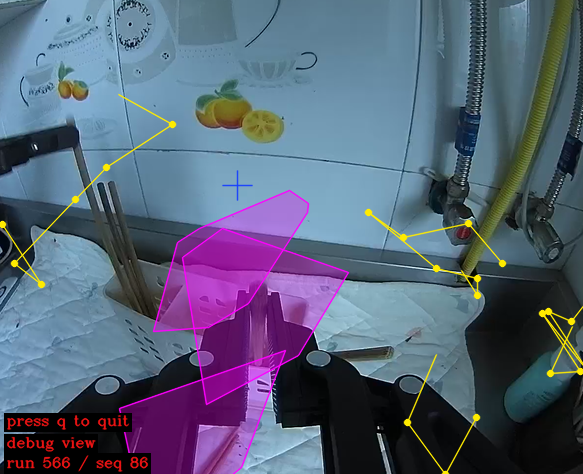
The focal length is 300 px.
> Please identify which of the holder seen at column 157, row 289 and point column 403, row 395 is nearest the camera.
point column 403, row 395
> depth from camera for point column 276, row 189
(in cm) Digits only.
35.0
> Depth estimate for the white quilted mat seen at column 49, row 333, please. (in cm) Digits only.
33.9
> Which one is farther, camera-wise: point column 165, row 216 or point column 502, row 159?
point column 165, row 216
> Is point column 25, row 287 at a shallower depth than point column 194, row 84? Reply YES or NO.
NO
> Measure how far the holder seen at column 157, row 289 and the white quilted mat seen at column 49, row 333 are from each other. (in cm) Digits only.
24.7
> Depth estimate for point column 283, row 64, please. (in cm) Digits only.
26.2
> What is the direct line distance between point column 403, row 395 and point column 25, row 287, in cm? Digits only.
62.2
